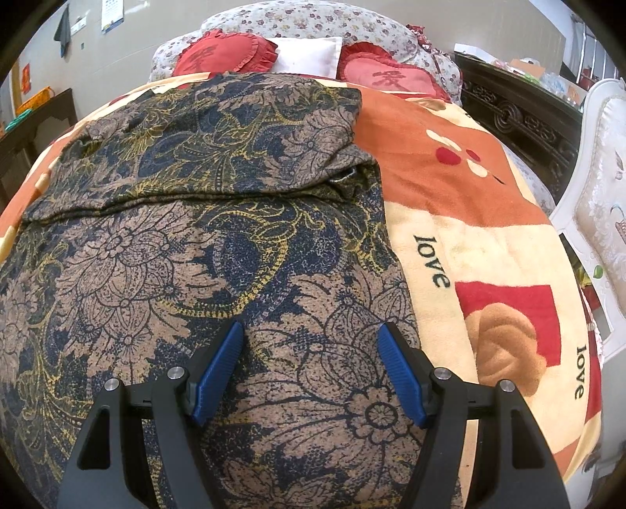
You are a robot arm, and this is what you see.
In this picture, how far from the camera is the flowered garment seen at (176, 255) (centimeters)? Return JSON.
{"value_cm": 12.9}

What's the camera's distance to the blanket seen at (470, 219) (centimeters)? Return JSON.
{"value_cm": 22.5}

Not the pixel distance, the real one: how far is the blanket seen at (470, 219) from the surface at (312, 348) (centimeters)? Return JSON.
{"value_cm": 22.9}

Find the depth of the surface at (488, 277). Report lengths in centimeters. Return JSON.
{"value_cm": 18.6}

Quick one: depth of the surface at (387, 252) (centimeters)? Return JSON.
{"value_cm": 14.8}

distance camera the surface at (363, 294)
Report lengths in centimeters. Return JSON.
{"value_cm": 12.7}

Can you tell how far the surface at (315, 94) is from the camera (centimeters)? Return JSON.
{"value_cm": 21.4}

